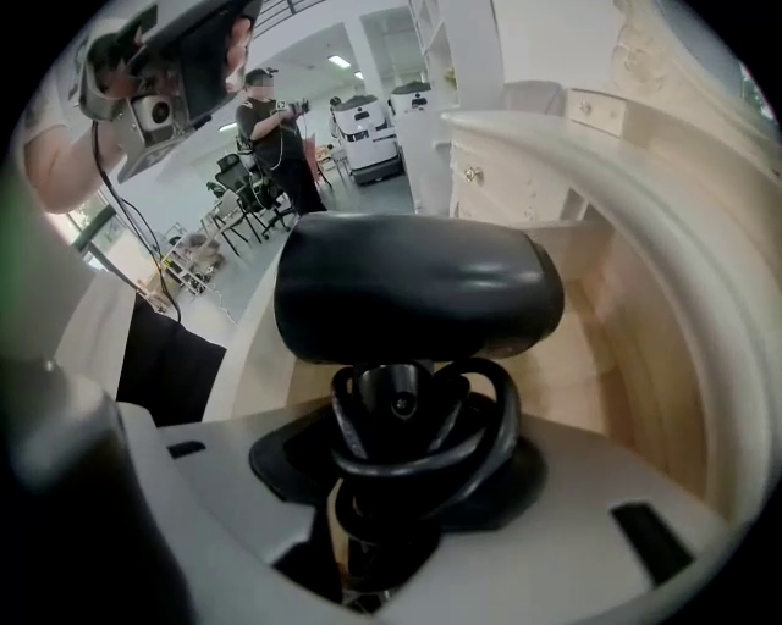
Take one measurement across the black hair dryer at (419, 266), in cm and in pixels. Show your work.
Real size ≈ 6.3 cm
Opposite edges: (419, 215), (419, 360)
Apparent size = 360 - 215 = 145 px
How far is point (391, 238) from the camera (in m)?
0.068
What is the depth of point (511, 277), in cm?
6.9
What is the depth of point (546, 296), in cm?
7.1
